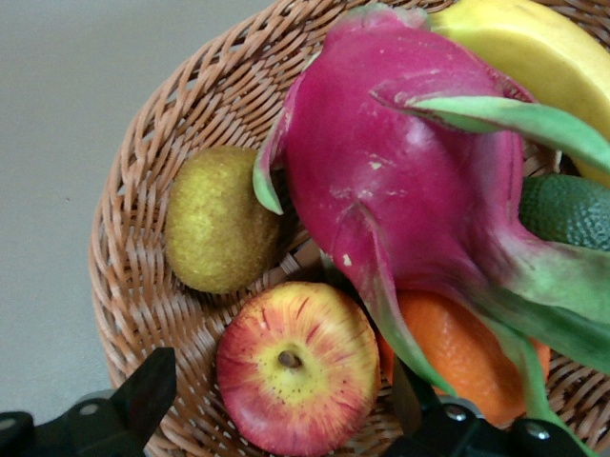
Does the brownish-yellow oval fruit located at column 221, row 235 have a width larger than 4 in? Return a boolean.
False
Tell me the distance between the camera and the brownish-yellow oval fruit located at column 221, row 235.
6.1 in.
